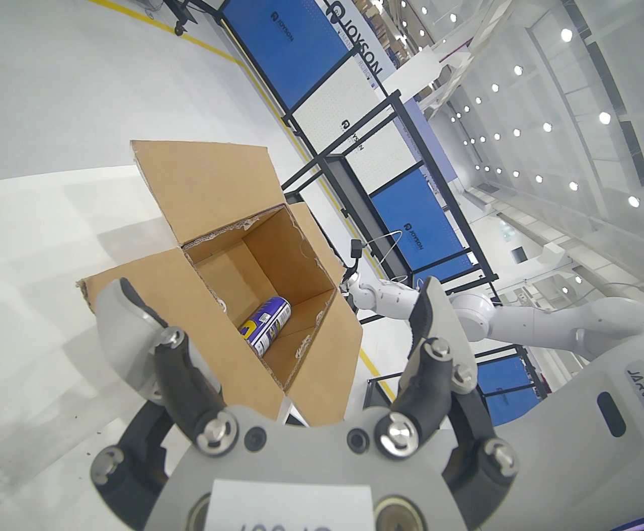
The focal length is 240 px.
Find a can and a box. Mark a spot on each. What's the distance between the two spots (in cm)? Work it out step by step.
Can: pixel (262, 327), depth ~ 45.6 cm
Box: pixel (247, 248), depth ~ 60.5 cm
Gap across the image ~ 17.6 cm
Depth gap = 60.5 - 45.6 = 14.9 cm
Distance = sqrt(gap across the image**2 + depth gap**2) = sqrt(17.6**2 + 14.9**2) = 23.1 cm
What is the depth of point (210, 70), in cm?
215.4
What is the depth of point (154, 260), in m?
0.24
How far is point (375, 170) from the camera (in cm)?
291.7
